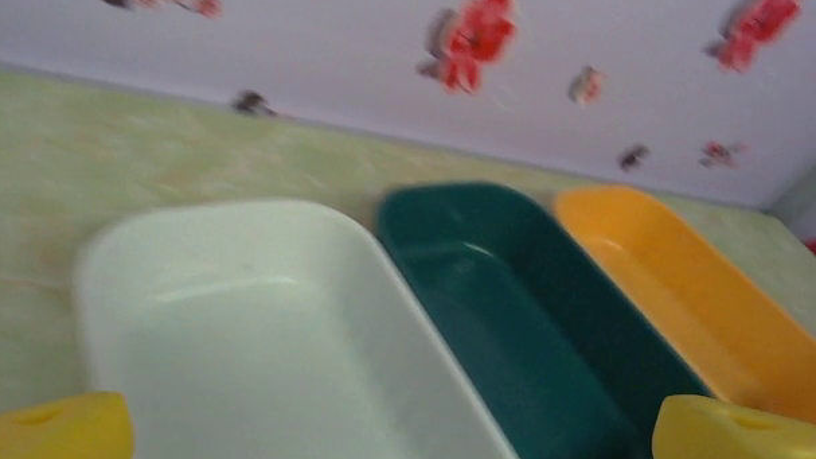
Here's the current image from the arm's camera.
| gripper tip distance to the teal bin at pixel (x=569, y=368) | 33.5 centimetres |
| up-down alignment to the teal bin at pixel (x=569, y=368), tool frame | down: 21.3 centimetres |
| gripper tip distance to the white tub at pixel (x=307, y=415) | 21.9 centimetres |
